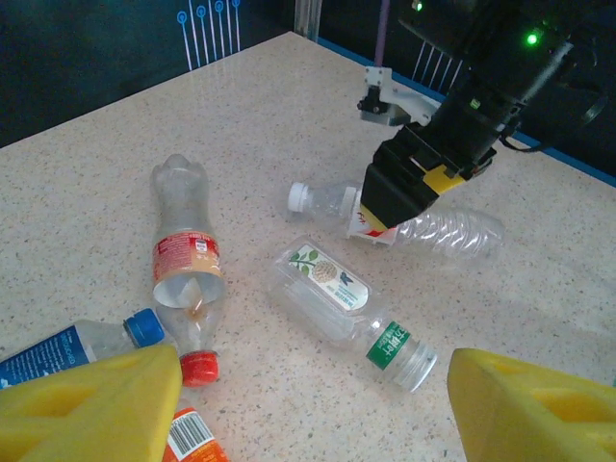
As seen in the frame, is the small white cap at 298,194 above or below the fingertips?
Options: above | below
above
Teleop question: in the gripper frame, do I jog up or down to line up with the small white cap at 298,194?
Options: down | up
down
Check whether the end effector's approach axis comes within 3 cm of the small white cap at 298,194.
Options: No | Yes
No
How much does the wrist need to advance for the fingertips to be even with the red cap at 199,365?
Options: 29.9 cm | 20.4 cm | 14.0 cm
14.0 cm
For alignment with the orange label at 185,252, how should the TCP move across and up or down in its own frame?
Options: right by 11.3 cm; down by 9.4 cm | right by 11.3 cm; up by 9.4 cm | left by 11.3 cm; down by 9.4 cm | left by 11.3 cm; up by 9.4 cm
left by 11.3 cm; down by 9.4 cm
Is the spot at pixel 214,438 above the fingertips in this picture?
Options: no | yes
no
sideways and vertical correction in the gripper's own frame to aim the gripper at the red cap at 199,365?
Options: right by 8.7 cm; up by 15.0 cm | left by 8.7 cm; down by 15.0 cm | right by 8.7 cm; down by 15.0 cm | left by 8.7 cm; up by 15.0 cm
left by 8.7 cm; down by 15.0 cm
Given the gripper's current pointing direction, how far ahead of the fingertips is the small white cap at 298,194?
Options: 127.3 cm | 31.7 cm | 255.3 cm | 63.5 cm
31.7 cm
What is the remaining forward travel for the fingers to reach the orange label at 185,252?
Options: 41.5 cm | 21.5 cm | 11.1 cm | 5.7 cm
21.5 cm
